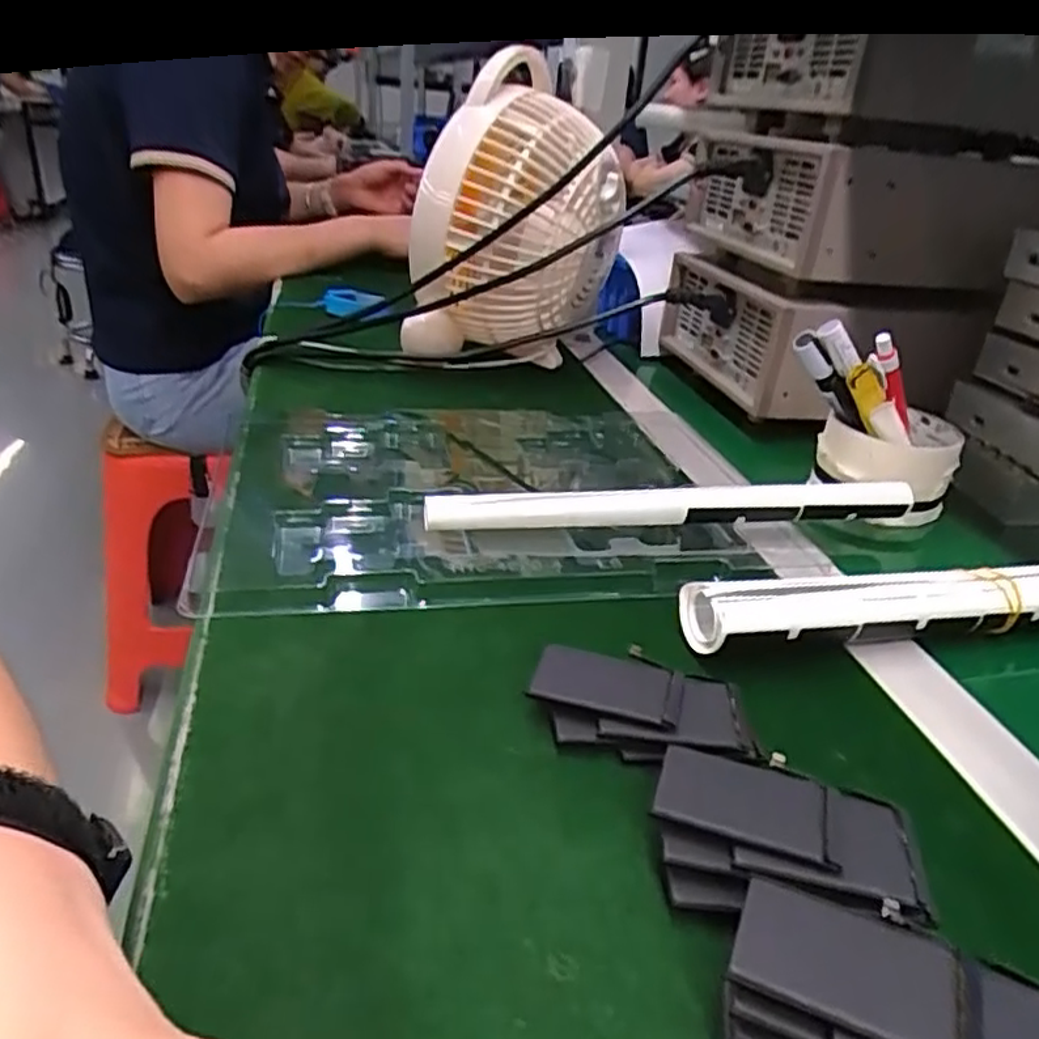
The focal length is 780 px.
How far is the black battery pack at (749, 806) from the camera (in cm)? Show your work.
Endpoints: (658, 778), (825, 830)
True size ≈ 5.8 cm
Size in the image = √((825 − 658)² + (830 − 778)²) = 175 px
Distance = focal length × true size ÷ size in the image = 780 × 5.8 ÷ 175 = 25.9 cm
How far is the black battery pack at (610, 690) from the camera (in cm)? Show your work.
Endpoints: (531, 678), (675, 708)
True size ≈ 6.0 cm
Size in the image = √((675 − 531)² + (708 − 678)²) = 147 px
Distance = focal length × true size ÷ size in the image = 780 × 6.0 ÷ 147 = 31.8 cm
